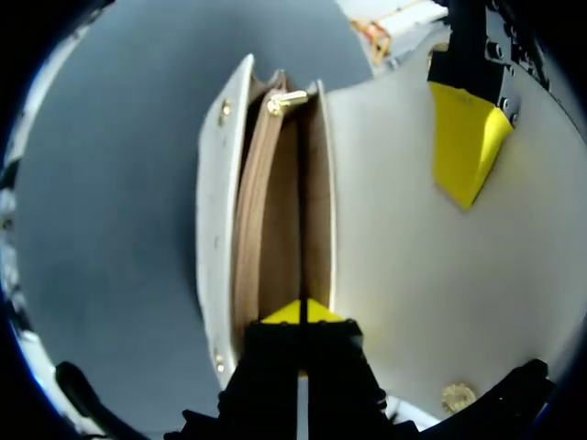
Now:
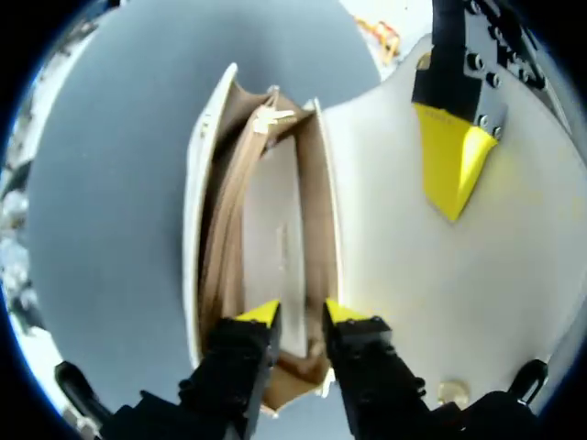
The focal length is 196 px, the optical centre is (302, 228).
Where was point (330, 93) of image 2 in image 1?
[325, 86]
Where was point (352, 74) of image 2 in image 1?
[347, 69]
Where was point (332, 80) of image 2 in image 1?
[327, 73]
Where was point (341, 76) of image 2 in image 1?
[336, 70]
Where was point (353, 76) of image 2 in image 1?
[348, 71]
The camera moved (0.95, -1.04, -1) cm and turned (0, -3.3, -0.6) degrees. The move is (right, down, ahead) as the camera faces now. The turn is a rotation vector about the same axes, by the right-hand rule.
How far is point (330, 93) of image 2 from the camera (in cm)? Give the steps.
In image 1: (325, 86)
Lens distortion: too large to triangulate
Estimated depth: about 27.4 cm
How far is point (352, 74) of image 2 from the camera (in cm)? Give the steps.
In image 1: (347, 69)
Lens distortion: too large to triangulate
Estimated depth: about 31.1 cm
